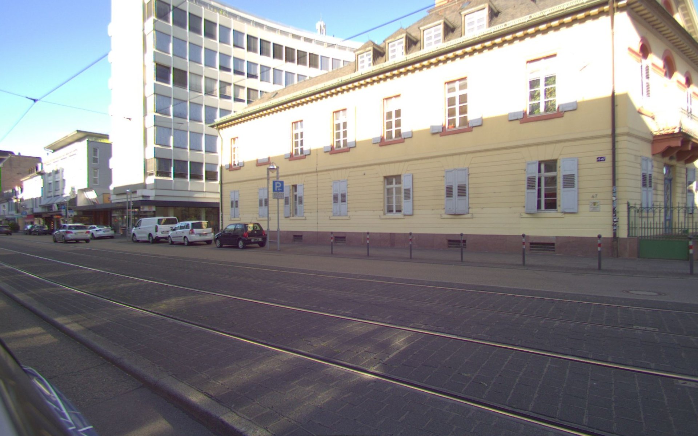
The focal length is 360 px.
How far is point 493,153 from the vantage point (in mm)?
15522

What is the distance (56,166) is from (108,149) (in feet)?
58.0

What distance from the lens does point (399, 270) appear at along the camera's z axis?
1094 cm

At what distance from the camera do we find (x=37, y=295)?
24.0ft

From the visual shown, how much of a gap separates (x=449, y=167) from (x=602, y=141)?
5768mm

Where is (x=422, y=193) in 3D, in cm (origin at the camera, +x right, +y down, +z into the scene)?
(382, -113, 1765)

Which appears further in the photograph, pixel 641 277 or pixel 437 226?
pixel 437 226

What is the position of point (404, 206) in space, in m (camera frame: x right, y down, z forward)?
(3.05, -0.48, 18.22)

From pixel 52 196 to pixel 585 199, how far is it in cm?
7524

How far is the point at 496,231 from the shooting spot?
15.4 meters

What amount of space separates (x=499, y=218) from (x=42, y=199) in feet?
257

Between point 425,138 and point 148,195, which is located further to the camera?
point 148,195

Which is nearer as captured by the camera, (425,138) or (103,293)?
(103,293)

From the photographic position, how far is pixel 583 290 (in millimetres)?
7373

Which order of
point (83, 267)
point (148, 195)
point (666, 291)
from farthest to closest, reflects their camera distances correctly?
point (148, 195) > point (83, 267) > point (666, 291)

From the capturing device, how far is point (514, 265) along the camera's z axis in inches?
455

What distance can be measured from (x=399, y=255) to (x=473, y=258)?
2999mm

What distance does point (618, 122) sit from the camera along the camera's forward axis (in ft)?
41.9

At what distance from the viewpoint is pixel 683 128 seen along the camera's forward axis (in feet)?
43.3

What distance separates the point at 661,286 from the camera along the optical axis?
7.79 metres

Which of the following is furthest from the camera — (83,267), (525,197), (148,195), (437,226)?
(148,195)

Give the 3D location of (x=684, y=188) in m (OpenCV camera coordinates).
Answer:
(15.13, -1.24, 16.08)

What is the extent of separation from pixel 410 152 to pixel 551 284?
1090cm
